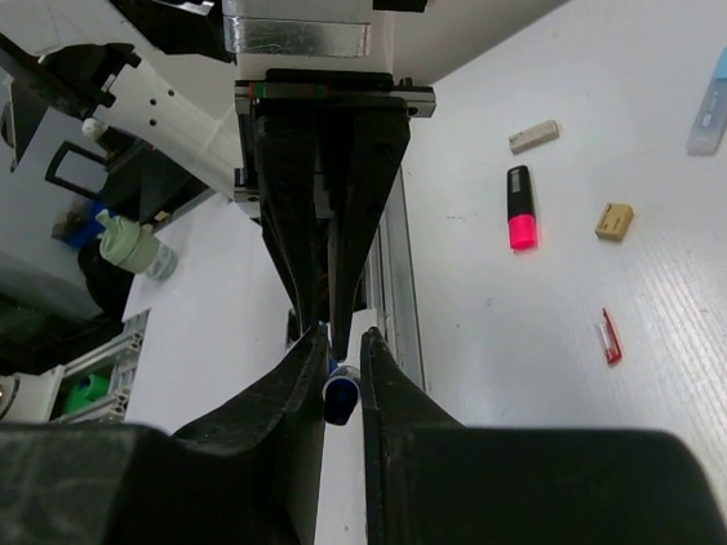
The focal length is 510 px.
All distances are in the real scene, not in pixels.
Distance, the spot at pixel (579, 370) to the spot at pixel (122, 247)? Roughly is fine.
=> 773mm
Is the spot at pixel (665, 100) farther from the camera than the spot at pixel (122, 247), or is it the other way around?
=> The spot at pixel (122, 247)
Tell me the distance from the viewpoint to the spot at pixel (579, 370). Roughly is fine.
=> 432mm
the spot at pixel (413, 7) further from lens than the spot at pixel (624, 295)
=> No
